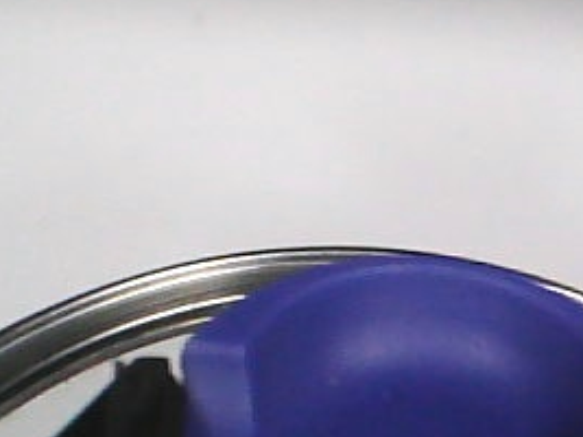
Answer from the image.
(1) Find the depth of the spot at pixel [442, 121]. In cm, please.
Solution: Looks like 39.8cm.
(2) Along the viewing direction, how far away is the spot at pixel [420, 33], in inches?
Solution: Looks like 15.0in.
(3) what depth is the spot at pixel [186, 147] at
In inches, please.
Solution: Roughly 15.6in.
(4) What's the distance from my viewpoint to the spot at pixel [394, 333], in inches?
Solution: Around 4.9in.
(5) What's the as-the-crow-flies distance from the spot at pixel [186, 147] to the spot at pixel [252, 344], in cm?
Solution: approx 28.4cm
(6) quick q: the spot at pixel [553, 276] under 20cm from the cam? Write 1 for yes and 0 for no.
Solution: 0
